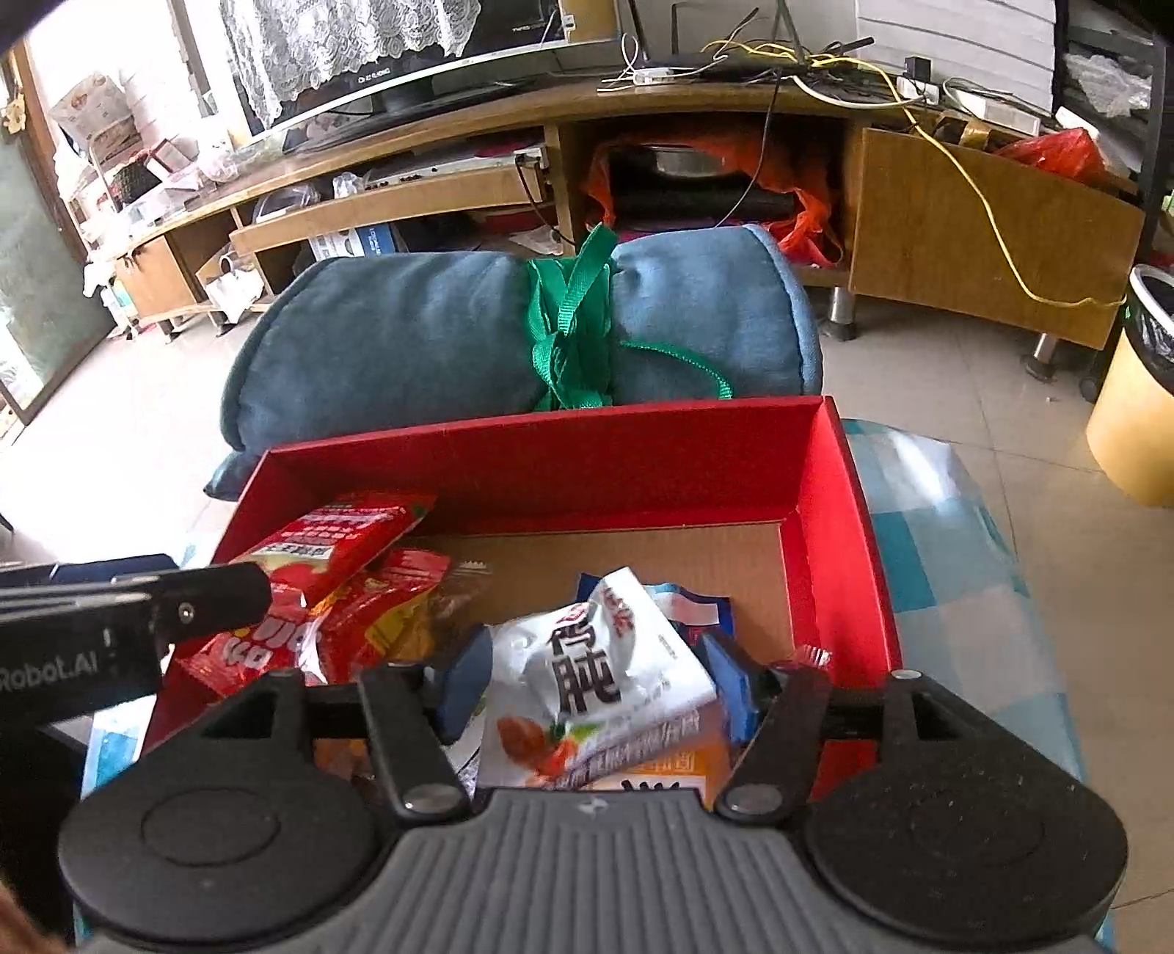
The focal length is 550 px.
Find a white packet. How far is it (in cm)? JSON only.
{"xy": [596, 687], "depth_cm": 13.5}
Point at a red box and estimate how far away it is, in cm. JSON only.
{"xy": [760, 459], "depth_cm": 23.4}
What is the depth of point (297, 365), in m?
0.272
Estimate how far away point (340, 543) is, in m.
0.202
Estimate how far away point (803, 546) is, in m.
0.242
